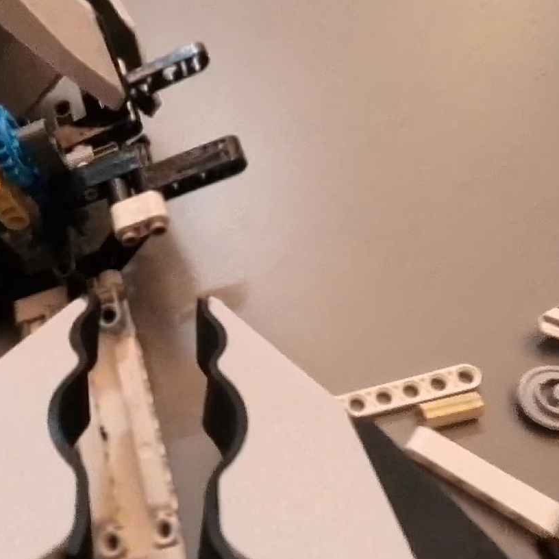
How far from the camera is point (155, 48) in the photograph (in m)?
0.26

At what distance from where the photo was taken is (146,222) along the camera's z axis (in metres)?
0.15

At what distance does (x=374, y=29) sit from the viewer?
0.26 metres

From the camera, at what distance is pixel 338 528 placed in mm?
74

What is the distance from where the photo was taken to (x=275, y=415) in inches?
3.67

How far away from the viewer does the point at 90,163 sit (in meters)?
0.16

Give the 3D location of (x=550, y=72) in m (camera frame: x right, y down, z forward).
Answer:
(0.093, -0.073, 0.244)

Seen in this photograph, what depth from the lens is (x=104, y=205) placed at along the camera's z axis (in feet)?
0.57

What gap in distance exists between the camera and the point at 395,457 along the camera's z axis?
89 millimetres

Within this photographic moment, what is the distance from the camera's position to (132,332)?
0.17 meters
